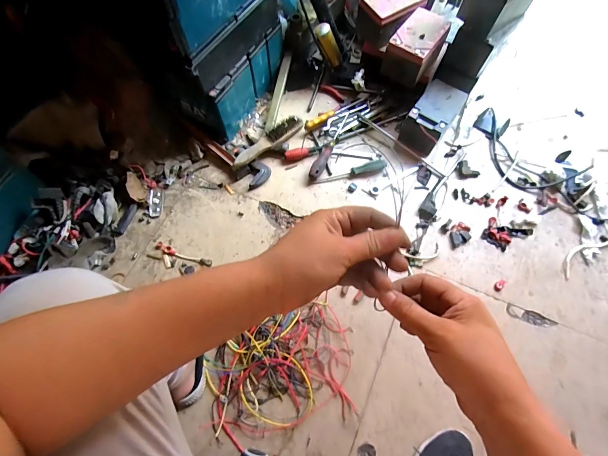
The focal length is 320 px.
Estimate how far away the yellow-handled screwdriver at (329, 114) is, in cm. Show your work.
Edges: (305, 129), (364, 97)
True size parallel to the image plane ≈ 19.2 cm
Size in pixels = sqrt((364 - 305)^2 + (129 - 97)^2) = 67 px
Distance from the camera = focal length * true size / size in pixels = 320 * 19.2 / 67 = 91.7 cm
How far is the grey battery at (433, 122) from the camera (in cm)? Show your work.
Edges: (453, 87), (410, 148)
True size parallel to the image plane ≈ 20.1 cm
Size in pixels = sqrt((453 - 410)^2 + (148 - 87)^2) = 75 px
Distance from the camera = focal length * true size / size in pixels = 320 * 20.1 / 75 = 85.8 cm
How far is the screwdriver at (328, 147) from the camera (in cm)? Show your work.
Edges: (348, 114), (309, 180)
True size parallel to the image plane ≈ 20.8 cm
Size in pixels = sqrt((348 - 309)^2 + (180 - 114)^2) = 77 px
Distance from the camera = focal length * true size / size in pixels = 320 * 20.8 / 77 = 86.4 cm
